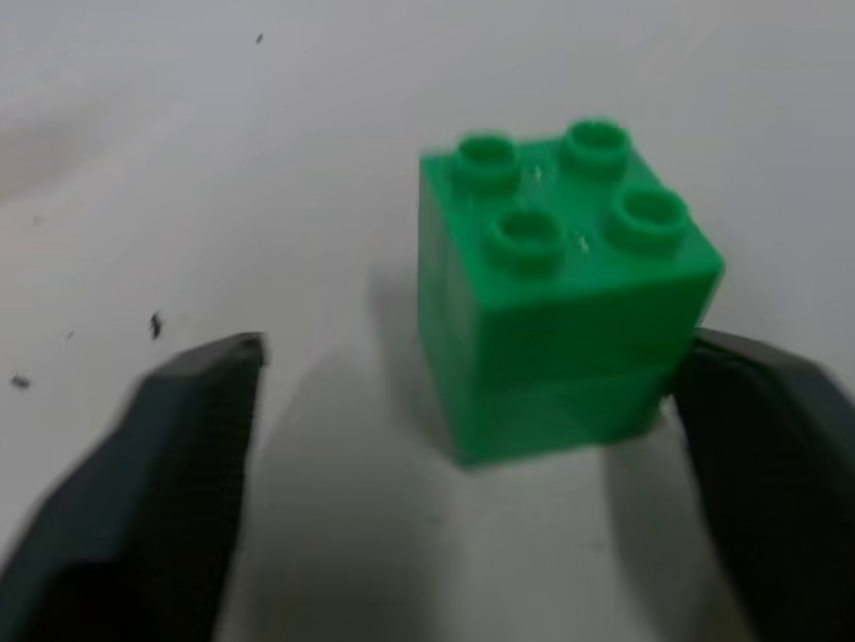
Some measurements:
Q: Can you tell whether the green cube is broader than 10 cm?
A: no
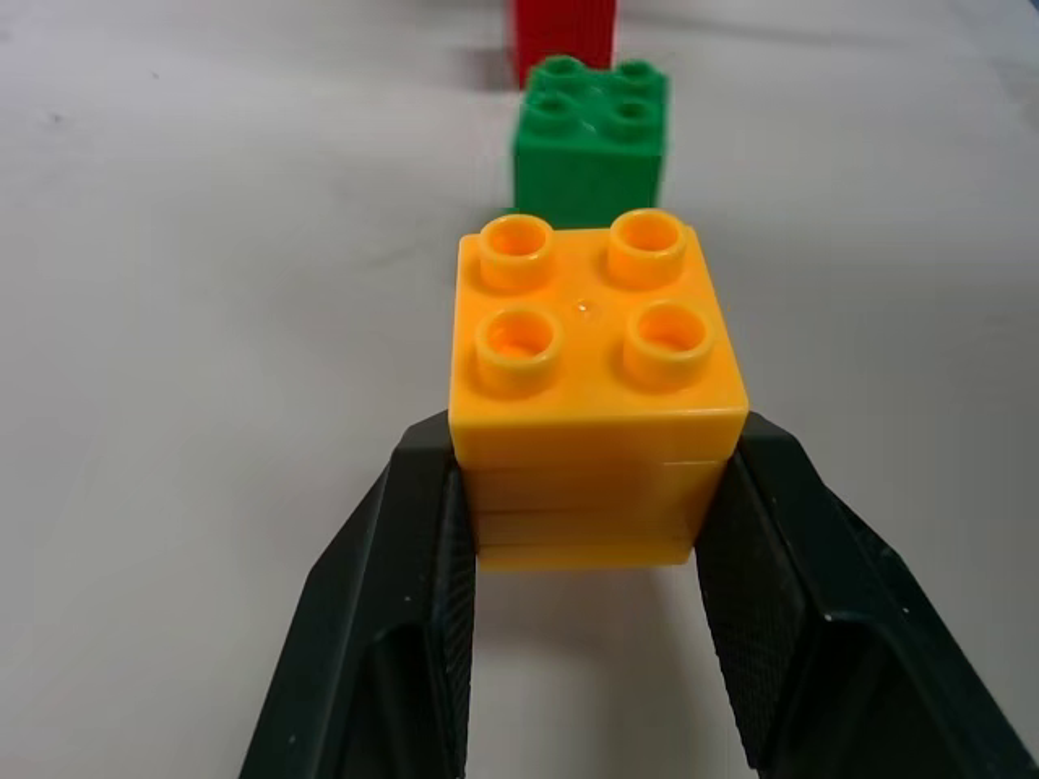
Q: Can you tell whether the orange-yellow cube is broader than 5.1 cm?
A: no
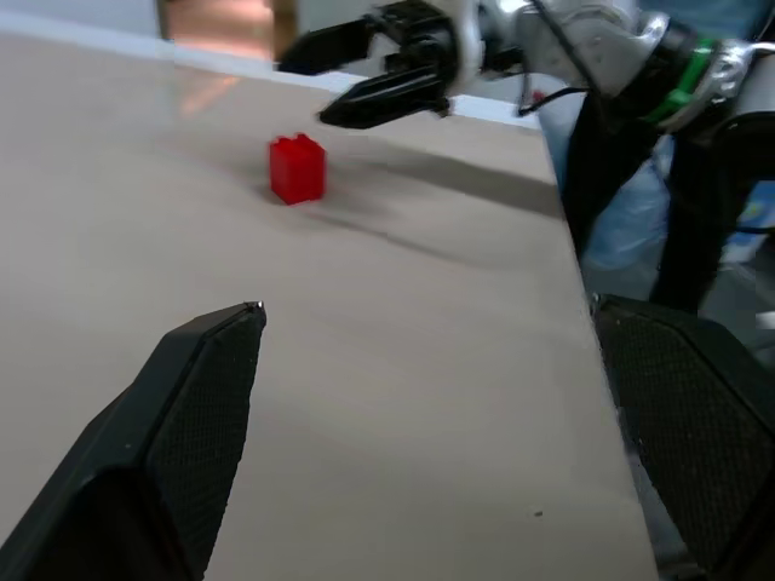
Q: Can you tell whether the red cube is broader than 10 cm?
A: no
